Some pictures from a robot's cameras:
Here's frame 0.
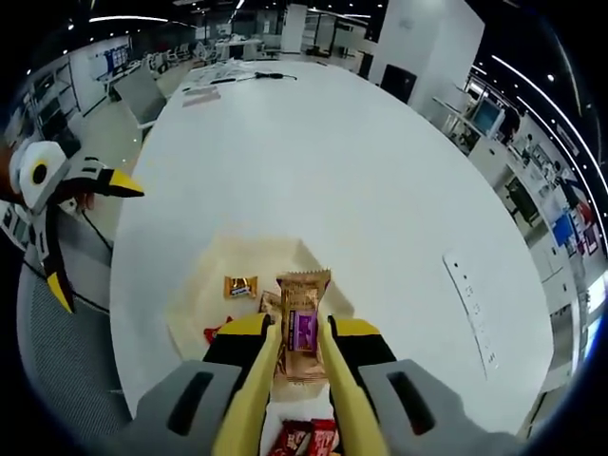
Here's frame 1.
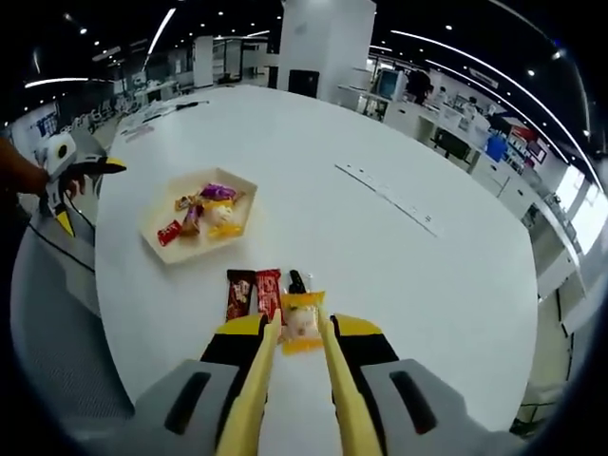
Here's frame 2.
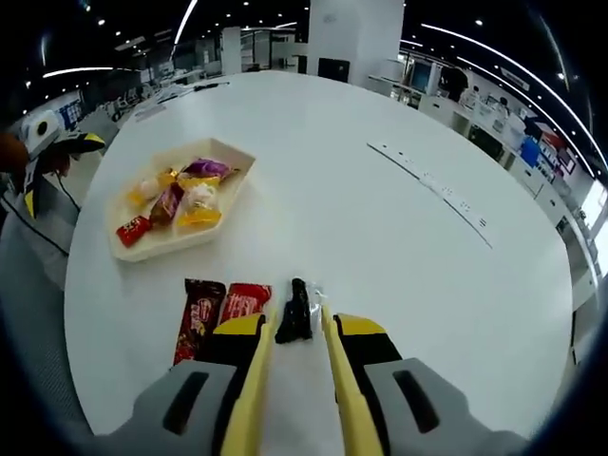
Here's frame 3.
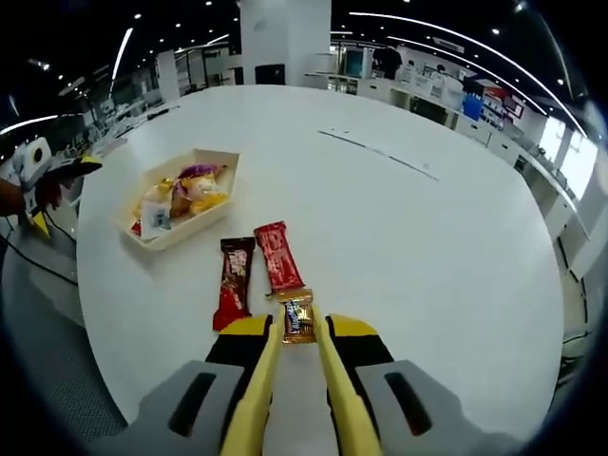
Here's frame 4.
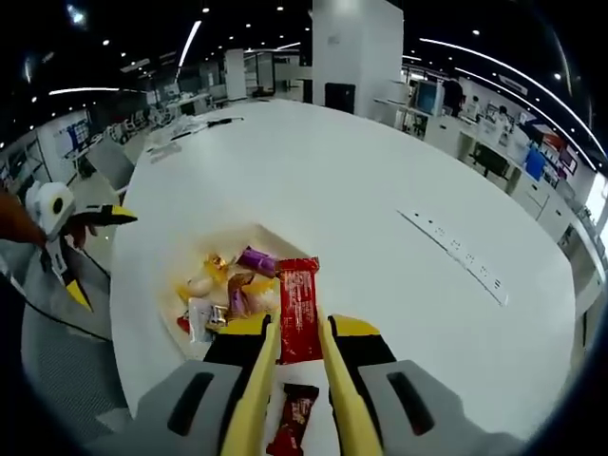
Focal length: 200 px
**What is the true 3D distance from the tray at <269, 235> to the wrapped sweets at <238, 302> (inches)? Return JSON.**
{"answer_in": 4.5}

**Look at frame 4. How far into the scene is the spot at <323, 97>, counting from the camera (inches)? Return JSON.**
{"answer_in": 106.4}

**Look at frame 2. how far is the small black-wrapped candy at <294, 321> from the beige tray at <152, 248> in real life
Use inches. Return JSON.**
{"answer_in": 5.6}

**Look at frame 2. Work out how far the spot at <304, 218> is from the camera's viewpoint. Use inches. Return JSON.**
{"answer_in": 8.6}

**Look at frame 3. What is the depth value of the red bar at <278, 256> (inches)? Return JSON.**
{"answer_in": 7.5}

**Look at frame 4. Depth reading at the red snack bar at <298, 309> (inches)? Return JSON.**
{"answer_in": 5.2}

